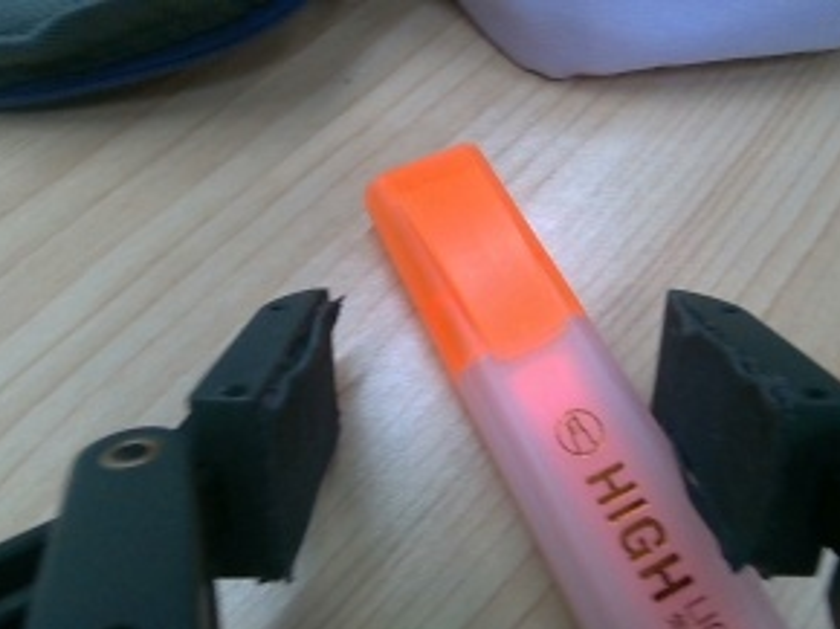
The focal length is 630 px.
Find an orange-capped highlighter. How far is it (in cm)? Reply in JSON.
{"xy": [682, 624], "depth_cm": 8.3}
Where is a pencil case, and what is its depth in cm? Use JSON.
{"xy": [4, 53], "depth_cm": 11.6}
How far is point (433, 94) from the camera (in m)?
0.14
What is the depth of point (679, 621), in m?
0.08
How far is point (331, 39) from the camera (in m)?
0.14
